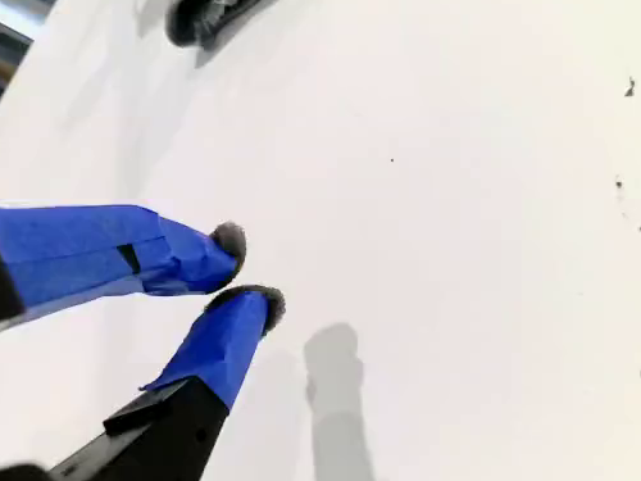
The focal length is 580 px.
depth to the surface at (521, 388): 12.0 cm
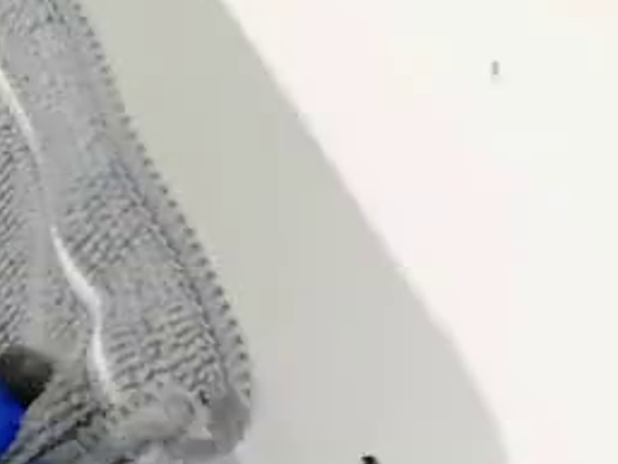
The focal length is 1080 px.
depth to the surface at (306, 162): 19.2 cm
